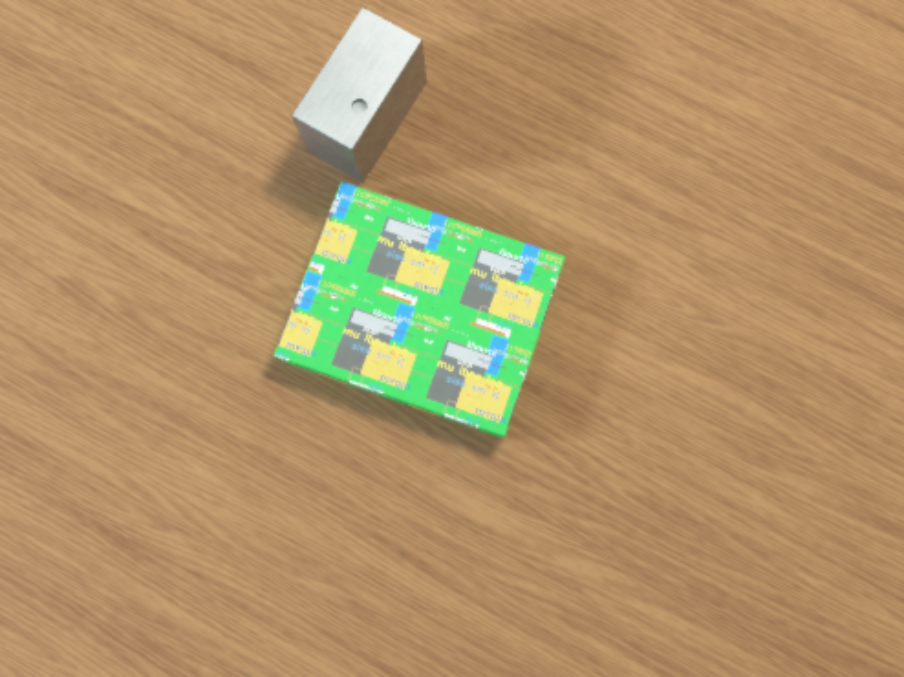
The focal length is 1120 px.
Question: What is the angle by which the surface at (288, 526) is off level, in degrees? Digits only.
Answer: 0

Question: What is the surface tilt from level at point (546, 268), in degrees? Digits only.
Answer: 0

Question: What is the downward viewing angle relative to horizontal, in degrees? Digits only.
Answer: 82

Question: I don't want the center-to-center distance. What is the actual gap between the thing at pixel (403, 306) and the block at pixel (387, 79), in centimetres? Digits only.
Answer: 1

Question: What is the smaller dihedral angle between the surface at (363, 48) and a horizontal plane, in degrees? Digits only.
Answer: 0

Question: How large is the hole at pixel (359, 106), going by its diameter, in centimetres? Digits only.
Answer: 1

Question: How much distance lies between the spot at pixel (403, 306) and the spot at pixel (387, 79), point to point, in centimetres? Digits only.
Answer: 13

